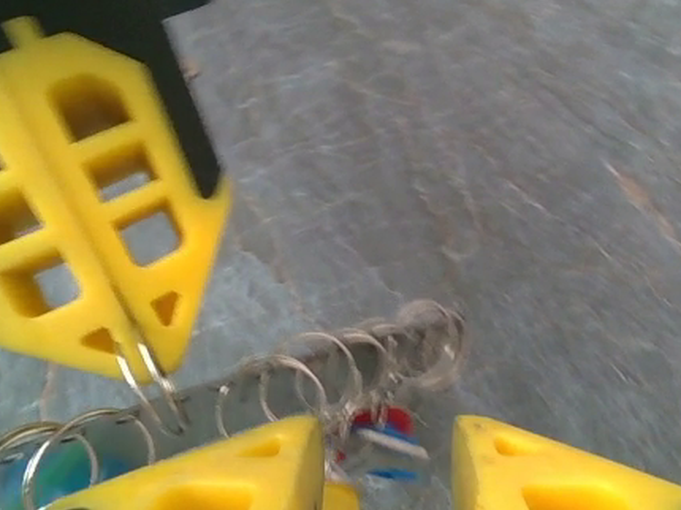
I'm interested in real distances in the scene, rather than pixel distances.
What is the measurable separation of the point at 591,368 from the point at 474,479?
200 millimetres

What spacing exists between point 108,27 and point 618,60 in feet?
1.126

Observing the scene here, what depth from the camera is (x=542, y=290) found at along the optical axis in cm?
27.7

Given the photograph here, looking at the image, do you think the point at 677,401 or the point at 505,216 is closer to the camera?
the point at 677,401

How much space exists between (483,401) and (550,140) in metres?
0.154

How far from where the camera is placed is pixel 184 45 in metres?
0.389

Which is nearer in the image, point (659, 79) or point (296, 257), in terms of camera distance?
point (296, 257)

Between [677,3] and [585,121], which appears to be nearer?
[585,121]

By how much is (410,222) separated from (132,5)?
0.216 m

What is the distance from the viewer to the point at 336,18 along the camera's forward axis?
1.301 feet

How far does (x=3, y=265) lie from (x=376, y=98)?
27.6 centimetres

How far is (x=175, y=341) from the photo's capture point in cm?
11.8

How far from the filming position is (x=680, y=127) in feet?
1.072

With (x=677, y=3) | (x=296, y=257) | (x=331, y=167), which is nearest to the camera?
(x=296, y=257)

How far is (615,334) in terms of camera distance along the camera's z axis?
262 mm

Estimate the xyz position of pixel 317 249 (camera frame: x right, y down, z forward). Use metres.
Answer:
(-0.010, -0.003, 0.297)

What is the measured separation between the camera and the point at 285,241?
300mm

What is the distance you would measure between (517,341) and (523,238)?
55 mm

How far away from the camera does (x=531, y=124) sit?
0.335 metres

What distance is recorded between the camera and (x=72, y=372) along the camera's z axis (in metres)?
0.270

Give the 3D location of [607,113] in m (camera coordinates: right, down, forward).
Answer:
(0.151, -0.080, 0.336)

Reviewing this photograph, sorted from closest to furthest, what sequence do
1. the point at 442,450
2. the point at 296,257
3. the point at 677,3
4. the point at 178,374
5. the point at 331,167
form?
1. the point at 442,450
2. the point at 178,374
3. the point at 296,257
4. the point at 331,167
5. the point at 677,3

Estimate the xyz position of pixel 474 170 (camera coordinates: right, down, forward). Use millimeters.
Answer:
(70, -44, 318)
